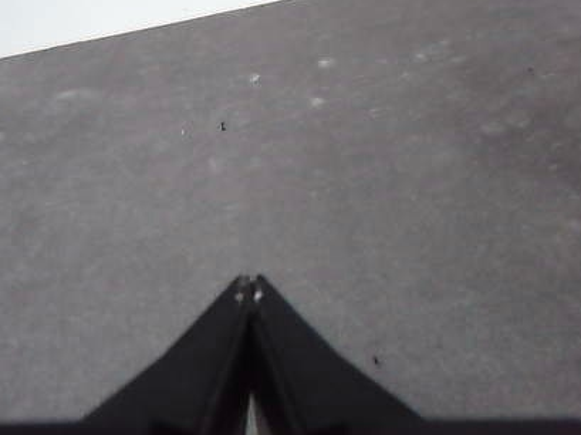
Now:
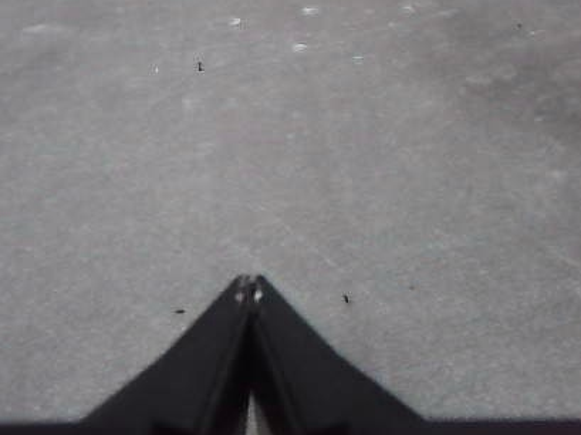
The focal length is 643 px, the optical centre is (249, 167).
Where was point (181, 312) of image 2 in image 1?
hidden
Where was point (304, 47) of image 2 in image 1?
[322, 102]
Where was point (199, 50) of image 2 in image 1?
[222, 109]
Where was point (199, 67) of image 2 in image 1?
[222, 127]
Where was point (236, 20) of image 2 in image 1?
[256, 76]
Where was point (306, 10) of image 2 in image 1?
[322, 63]
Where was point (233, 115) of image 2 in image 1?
[258, 175]
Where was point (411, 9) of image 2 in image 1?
[423, 57]
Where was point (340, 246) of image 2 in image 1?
[367, 306]
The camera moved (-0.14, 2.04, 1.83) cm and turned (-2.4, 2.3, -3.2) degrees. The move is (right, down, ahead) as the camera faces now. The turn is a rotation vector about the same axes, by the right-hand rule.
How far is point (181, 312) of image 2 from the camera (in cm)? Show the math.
In image 1: hidden, so can't triangulate
Depth by eye: about 28.4 cm
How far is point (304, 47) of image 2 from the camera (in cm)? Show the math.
In image 1: (322, 102)
Lens distortion: small
Corrected for the turn = (322, 102) rotated by (2.4, -2.3, 3.2) degrees = (301, 78)
Parallax in y = 78 - 47 = 31 px
Pixels from centre = 78 - 167 = -89 px
Depth = (focal length * move down - pixels from centre * move ahead) / parallax = (643 * 2.04 - (-89) * 1.83) / 31 = (1311.72 - (-162.87)) / 31 = 1474.59 / 31 = 47.6 cm
